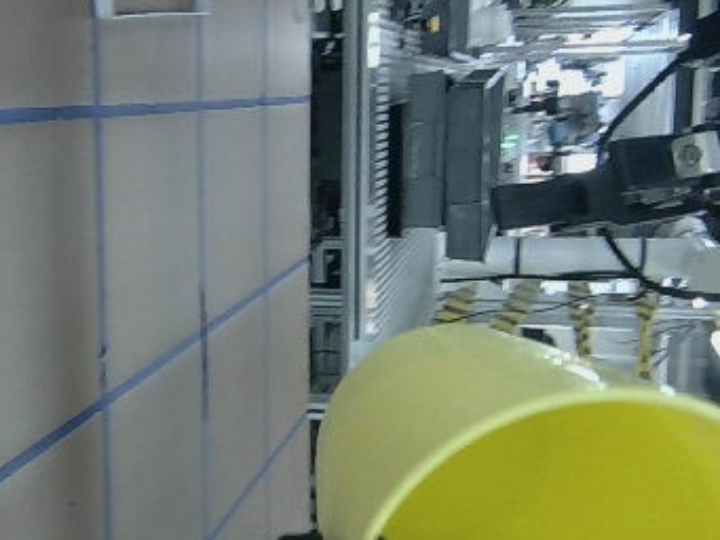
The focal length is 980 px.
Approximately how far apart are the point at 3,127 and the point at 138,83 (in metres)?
0.232

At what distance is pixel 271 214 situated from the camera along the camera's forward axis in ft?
4.236

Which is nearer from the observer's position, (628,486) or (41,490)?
(628,486)

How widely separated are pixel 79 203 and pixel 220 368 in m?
0.400

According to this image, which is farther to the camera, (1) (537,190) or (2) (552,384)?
(1) (537,190)

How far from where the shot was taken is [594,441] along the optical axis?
0.203 m

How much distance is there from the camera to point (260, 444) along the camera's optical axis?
1.288 metres

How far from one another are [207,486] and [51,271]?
0.447 meters

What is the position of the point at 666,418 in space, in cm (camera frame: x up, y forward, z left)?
(-2.7, 18.7, -5.5)

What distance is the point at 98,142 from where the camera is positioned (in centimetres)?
77.5

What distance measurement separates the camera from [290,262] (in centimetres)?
140.2

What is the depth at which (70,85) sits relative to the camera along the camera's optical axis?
28.59 inches

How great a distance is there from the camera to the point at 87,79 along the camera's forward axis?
0.754m

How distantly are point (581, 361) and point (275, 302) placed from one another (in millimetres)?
1169

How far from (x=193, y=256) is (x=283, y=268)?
36.5 centimetres

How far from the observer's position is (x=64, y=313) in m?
0.729

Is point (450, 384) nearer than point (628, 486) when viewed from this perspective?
Yes

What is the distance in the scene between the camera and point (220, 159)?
1.078 m

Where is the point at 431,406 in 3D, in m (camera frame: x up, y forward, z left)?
(-0.021, 0.156, -0.011)

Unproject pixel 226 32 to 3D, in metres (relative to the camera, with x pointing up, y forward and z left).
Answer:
(0.267, 1.084, 0.149)

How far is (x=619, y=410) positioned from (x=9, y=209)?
537 mm

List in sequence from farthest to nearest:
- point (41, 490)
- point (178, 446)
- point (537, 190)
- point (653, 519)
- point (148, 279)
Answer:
point (178, 446) > point (148, 279) > point (41, 490) > point (537, 190) > point (653, 519)

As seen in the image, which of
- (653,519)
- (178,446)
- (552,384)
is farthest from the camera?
(178,446)
